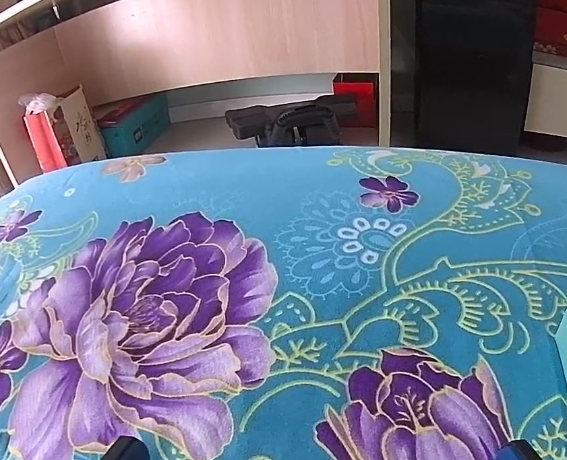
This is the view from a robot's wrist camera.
Quick check: how far is the floral-cloth desk at 190,316 from point 7,423? Answer: 5.4 inches.
Which object, point 403,368 or the floral-cloth desk at 190,316, has more distance to the camera? Answer: The floral-cloth desk at 190,316.
In terms of depth, which comes first from the camera: point 367,35 or point 77,291? Answer: Point 77,291.
point 265,115 vs point 458,261, which is further away Answer: Point 265,115.
